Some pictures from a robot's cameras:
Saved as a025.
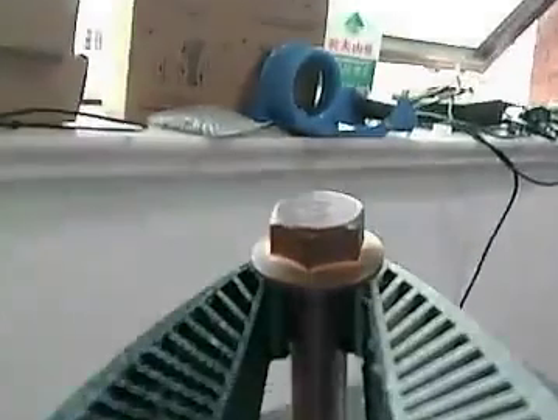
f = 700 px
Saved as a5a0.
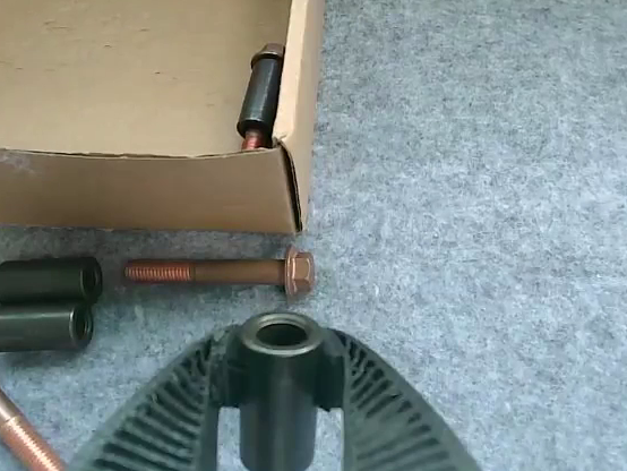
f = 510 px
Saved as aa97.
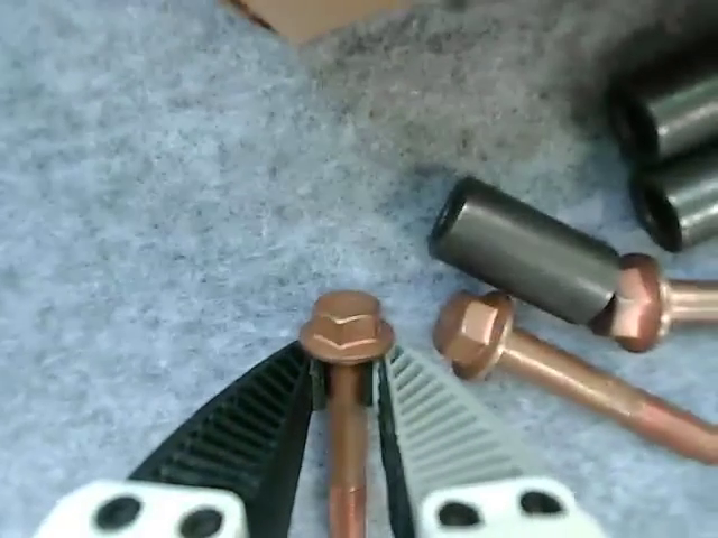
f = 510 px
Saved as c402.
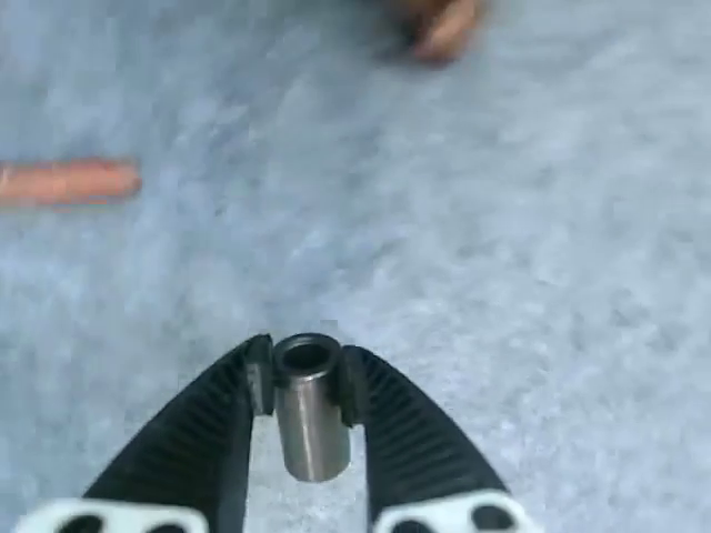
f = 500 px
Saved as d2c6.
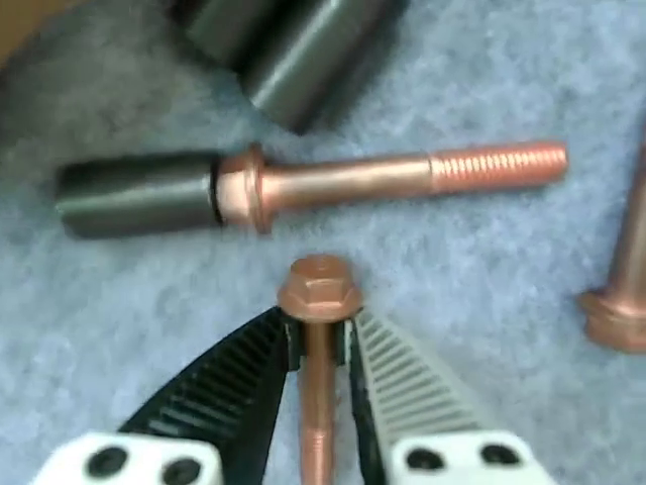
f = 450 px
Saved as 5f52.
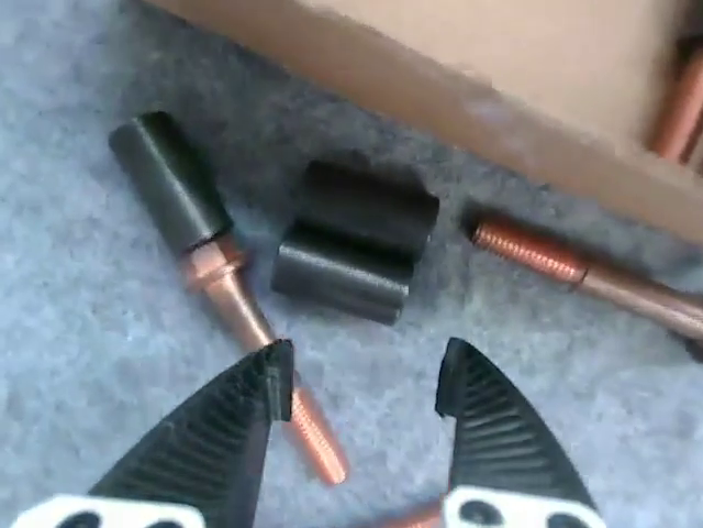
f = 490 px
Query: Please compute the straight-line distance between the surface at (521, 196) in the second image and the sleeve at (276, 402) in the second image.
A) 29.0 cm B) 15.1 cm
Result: B
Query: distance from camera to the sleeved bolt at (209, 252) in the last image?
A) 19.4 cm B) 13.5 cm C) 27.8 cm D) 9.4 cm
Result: B
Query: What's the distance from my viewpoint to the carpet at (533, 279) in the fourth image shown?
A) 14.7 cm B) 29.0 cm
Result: A
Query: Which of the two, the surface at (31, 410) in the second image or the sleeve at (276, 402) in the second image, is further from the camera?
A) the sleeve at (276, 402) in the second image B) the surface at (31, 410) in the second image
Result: B
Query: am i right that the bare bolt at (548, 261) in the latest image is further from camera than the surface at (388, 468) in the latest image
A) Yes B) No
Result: B
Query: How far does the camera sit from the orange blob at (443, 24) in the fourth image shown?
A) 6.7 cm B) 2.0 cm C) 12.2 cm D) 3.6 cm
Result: C
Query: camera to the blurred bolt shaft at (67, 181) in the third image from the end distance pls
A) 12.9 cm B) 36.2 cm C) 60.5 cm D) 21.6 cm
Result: A
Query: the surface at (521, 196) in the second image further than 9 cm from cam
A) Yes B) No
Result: A
